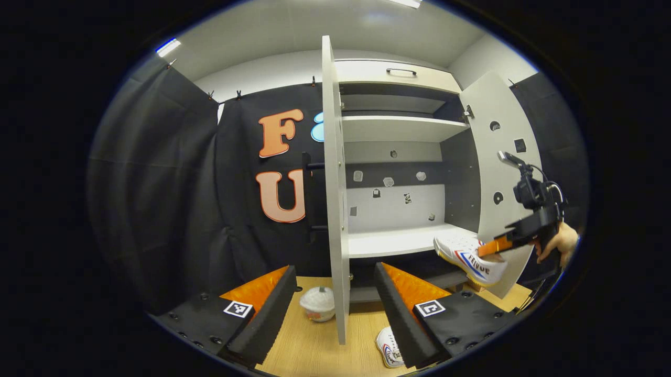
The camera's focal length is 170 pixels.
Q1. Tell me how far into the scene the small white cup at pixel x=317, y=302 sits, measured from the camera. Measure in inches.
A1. 18.0 inches

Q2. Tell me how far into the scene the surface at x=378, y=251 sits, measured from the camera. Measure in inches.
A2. 17.4 inches

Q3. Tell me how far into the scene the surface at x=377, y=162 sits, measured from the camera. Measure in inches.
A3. 27.1 inches

